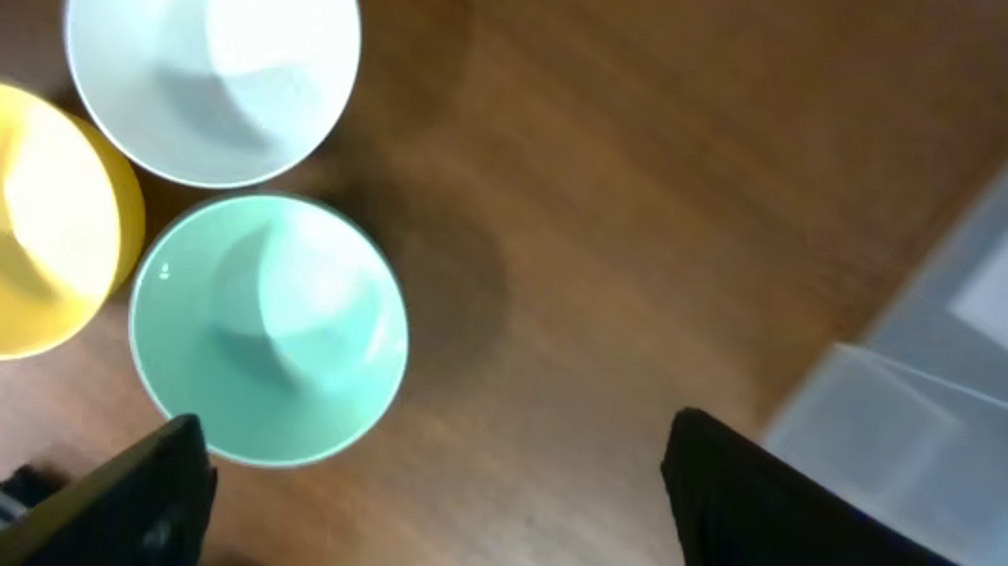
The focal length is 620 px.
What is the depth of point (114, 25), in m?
0.261
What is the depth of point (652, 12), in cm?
28.4
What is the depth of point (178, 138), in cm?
27.7
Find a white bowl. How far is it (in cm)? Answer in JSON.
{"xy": [214, 8], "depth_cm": 28.6}
